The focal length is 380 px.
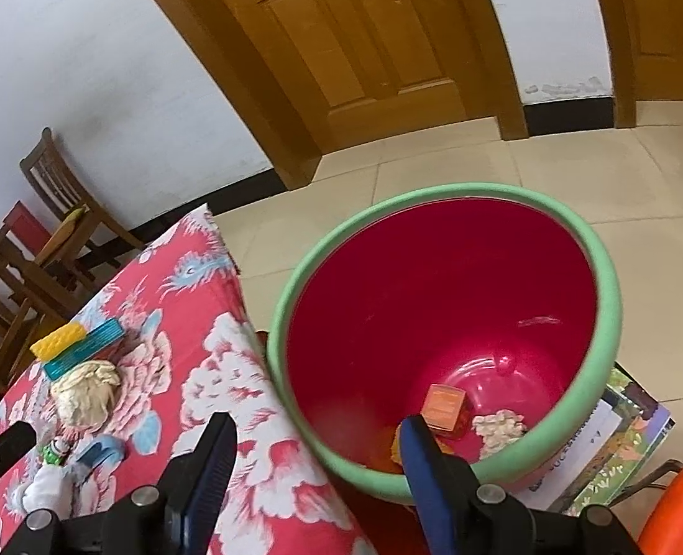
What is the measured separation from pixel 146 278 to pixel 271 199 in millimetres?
1263

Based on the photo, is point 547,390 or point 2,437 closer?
point 2,437

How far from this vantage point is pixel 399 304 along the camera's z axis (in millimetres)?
387

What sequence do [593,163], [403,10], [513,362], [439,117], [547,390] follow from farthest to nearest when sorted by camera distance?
[439,117], [403,10], [593,163], [513,362], [547,390]

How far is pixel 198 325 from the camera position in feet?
0.99

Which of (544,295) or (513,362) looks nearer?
(544,295)

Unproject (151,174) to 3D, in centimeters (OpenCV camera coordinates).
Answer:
(-90.2, -52.4, 164.5)

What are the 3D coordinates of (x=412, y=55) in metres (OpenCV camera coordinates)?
(0.275, -0.850, 1.259)

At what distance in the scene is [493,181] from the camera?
3.673ft

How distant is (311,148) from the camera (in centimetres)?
162.1

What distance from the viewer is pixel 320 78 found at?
55.19 inches

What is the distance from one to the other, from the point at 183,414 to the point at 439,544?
22.5 centimetres

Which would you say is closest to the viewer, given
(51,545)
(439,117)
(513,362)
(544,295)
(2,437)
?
(51,545)

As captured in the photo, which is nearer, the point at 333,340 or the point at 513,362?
the point at 333,340

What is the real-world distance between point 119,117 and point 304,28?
88.5 centimetres

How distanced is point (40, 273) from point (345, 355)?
1472 millimetres

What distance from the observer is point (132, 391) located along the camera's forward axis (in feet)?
0.94

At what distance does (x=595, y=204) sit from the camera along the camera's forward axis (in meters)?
0.89

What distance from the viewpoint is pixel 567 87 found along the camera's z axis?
1011mm

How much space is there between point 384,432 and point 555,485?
8.16 inches

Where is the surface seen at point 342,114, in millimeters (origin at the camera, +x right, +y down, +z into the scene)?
(12, -689, 1512)

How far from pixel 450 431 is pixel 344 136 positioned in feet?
4.73

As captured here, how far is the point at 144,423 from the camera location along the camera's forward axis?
25.2cm
